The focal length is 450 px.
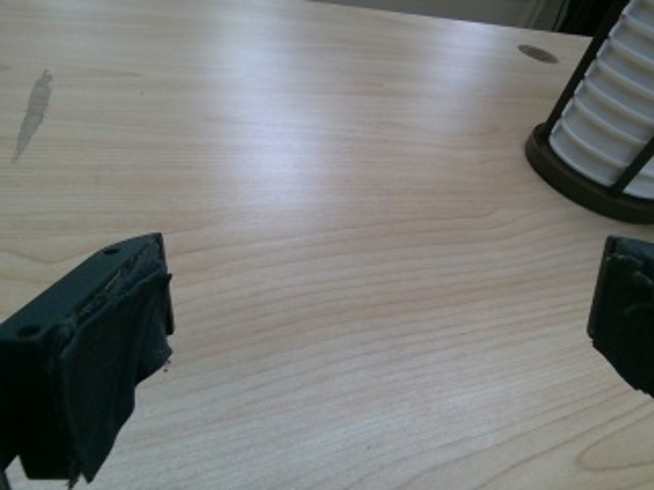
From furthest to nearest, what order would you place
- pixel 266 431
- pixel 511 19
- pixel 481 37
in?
pixel 511 19 > pixel 481 37 > pixel 266 431

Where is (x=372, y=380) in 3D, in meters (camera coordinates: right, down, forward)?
(0.017, 0.049, 0.160)

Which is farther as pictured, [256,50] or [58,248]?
[256,50]

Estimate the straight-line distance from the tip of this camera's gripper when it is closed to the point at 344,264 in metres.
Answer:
0.09

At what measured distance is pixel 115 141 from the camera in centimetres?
23.1

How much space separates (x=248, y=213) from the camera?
211mm

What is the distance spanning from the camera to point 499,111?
35.8cm

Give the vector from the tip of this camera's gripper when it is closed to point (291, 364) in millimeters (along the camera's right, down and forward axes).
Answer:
(-25, 41, 47)

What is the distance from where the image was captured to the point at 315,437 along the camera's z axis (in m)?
0.14

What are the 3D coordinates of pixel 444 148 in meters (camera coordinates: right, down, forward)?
(0.079, -0.065, 0.295)

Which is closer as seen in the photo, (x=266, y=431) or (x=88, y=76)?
(x=266, y=431)

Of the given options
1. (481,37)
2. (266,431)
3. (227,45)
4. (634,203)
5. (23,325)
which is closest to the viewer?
(23,325)

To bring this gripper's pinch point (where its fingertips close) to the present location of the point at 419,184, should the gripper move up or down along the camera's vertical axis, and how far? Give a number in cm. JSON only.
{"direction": "up", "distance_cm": 3.7}

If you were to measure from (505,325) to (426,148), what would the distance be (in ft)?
0.46

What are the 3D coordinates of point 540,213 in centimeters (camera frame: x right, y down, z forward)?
(12.7, -1.9, 26.1)

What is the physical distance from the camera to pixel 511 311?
199 millimetres

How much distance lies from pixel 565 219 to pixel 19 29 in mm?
375

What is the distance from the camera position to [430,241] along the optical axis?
8.78 inches

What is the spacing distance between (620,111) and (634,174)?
3.8 centimetres

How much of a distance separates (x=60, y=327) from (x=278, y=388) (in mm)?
100

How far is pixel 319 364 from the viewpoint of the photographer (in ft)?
0.53

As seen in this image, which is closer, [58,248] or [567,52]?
[58,248]

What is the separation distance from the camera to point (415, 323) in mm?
183

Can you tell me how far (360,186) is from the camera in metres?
0.24

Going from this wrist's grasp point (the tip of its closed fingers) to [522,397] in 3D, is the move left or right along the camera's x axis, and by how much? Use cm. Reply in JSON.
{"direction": "right", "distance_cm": 6.3}

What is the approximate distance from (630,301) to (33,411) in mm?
99
